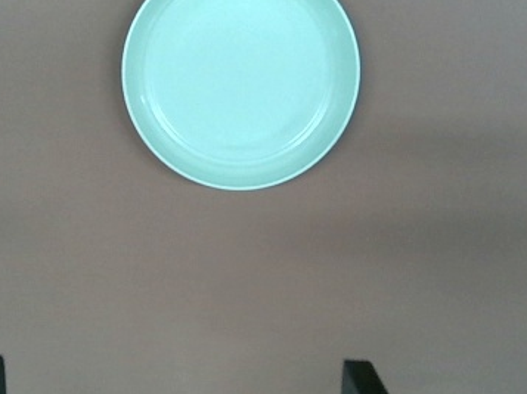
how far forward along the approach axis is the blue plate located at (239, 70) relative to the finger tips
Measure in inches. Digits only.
13.5
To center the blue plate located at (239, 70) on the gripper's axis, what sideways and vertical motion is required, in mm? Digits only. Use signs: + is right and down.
[34, -102]
